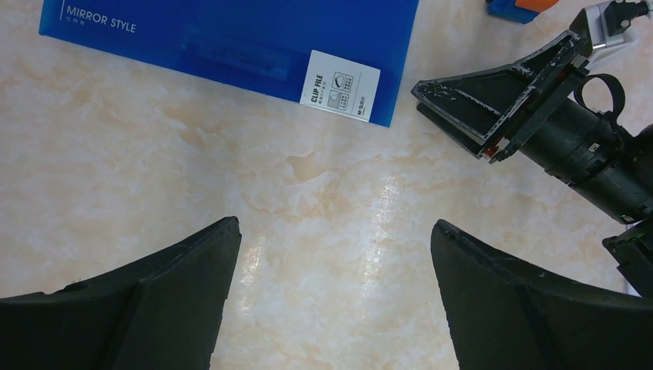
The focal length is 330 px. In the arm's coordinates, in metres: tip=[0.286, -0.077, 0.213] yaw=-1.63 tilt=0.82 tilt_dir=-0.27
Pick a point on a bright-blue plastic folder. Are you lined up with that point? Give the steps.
Bright-blue plastic folder: pixel (241, 42)
Spot straight below the gripper: (289, 189)
Offset right in the picture: about -0.045 m
Offset up in the picture: about 0.142 m
Picture right, in the arm's axes = (cos(yaw), sin(yaw)) = (cos(-1.63), sin(-1.63)) = (-0.059, -0.998)
Picture up, in the arm's axes = (-sin(yaw), cos(yaw)) = (0.998, -0.059)
Move = offset right * picture right + offset up * picture up = -0.045 * (-0.059, -0.998) + 0.142 * (0.998, -0.059) = (0.144, 0.037) m
Goal = tip + move = (0.286, -0.077) + (0.144, 0.037) = (0.430, -0.040) m
Length of the move = sqrt(0.144^2 + 0.037^2) = 0.149 m
Lined up (within 0.02 m)? 0.149 >= 0.02, so no
